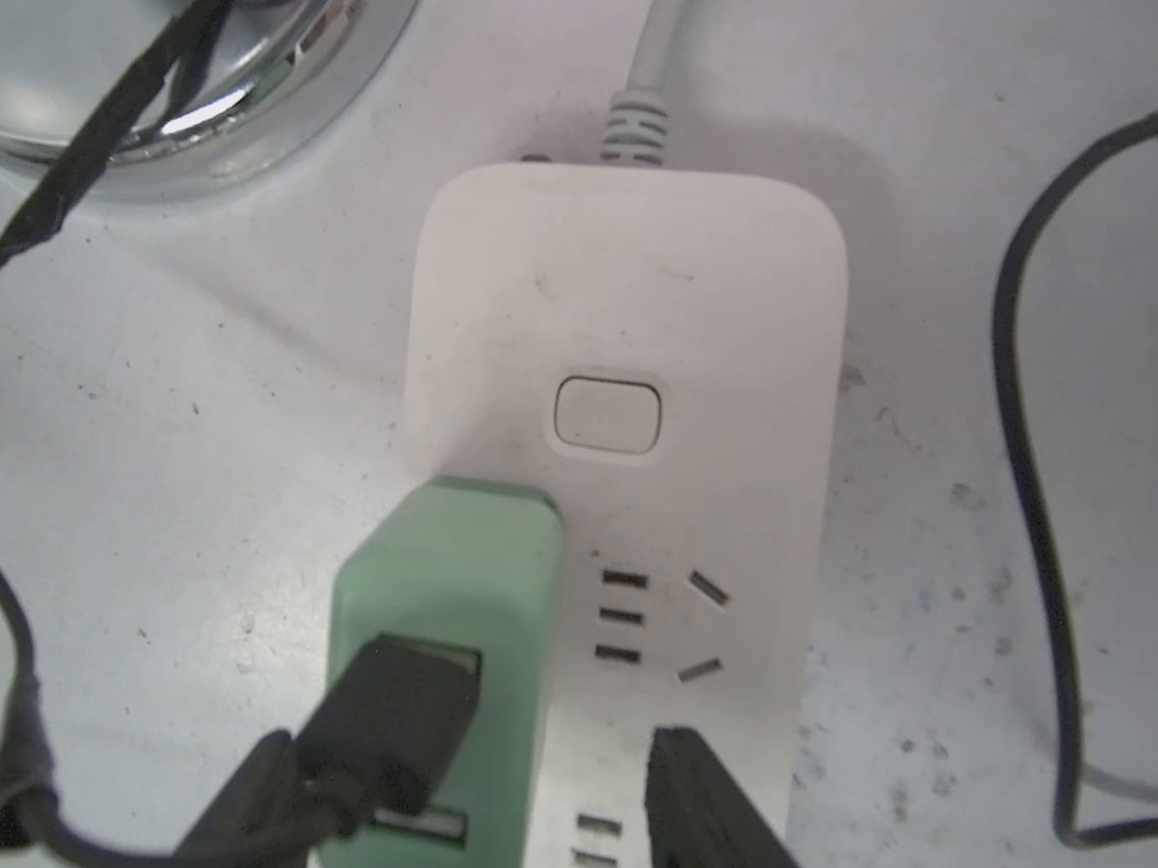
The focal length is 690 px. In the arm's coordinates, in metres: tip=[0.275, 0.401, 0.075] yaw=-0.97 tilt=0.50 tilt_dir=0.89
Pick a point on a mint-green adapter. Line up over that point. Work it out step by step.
Mint-green adapter: pixel (439, 568)
Where the gripper would land: (494, 766)
Error right in the image ≈ -0.005 m
Error up in the image ≈ 0.028 m
Image right, in the arm's axes = (cos(yaw), sin(yaw)) = (cos(-0.97), sin(-0.97)) = (0.565, -0.825)
Image up, in the arm's axes = (-sin(yaw), cos(yaw)) = (0.825, 0.565)
Move = error right × image right + error up × image up = -0.005 × (0.565, -0.825) + 0.028 × (0.825, 0.565) = (0.020, 0.020) m
New position = tip + move = (0.275, 0.401) + (0.020, 0.020) = (0.295, 0.421) m
Distance to move = √(0.020² + 0.020²) = 0.028 m
Lined up already (within 0.02 m)? 0.028 ≥ 0.02, so no
